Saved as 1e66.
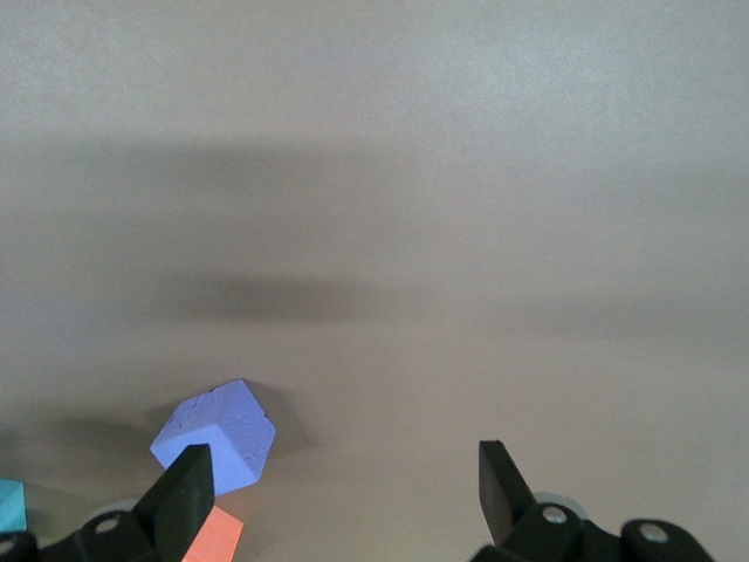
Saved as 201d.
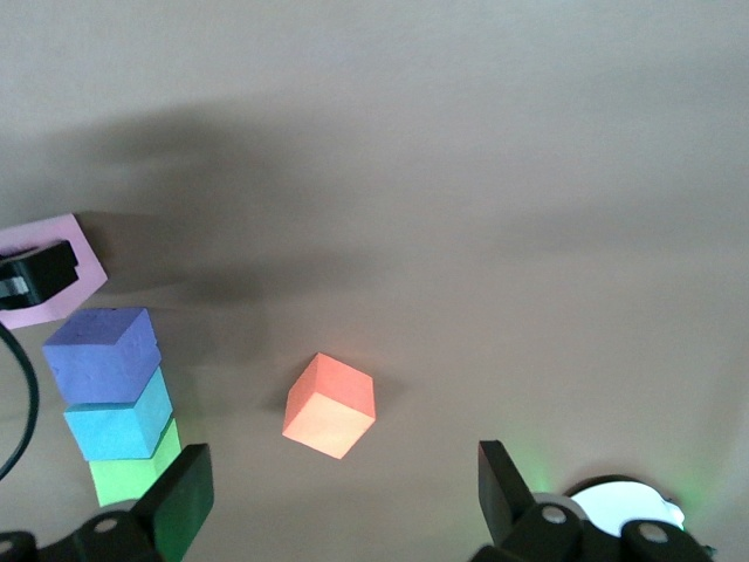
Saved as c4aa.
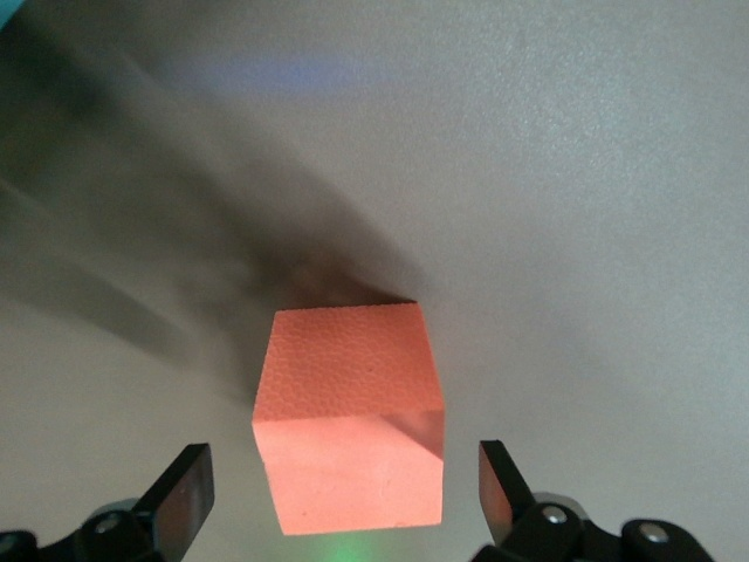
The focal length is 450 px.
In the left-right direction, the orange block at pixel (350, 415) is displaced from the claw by 0.1 inches to the right.
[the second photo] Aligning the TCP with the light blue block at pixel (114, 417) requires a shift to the left.
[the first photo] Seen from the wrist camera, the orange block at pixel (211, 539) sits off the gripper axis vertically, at 7.4 inches down.
